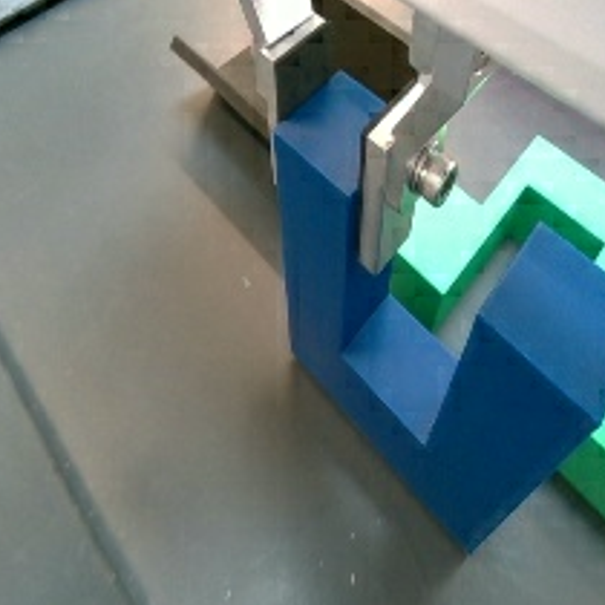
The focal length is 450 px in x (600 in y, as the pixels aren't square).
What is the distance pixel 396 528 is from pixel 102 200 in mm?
209

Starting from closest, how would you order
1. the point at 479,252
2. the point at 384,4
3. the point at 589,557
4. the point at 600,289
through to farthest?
the point at 600,289
the point at 589,557
the point at 479,252
the point at 384,4

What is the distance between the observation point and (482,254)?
21.8 cm

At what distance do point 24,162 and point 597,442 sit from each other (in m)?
0.321

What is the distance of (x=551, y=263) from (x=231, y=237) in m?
0.173

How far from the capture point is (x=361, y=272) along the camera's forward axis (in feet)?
0.501

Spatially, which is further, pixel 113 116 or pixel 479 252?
pixel 113 116

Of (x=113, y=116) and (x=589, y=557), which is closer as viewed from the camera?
(x=589, y=557)

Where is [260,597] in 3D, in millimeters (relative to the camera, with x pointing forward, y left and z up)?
(173, 16, -85)

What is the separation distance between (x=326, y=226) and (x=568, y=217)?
142 mm

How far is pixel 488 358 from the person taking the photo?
0.109 m

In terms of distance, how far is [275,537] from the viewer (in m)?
0.183

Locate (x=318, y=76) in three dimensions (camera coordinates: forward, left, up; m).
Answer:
(0.137, -0.005, 0.052)

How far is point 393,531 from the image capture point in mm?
182

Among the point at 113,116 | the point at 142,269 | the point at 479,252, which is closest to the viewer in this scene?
the point at 479,252

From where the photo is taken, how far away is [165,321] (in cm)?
22.8

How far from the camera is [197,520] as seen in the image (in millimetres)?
186

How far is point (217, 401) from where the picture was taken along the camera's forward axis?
0.208 metres

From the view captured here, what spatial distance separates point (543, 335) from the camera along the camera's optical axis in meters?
0.101

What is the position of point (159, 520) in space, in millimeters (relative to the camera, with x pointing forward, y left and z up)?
(187, 59, -67)

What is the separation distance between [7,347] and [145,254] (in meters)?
0.074

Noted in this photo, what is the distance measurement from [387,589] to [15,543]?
0.457 feet

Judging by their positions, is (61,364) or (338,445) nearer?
(338,445)
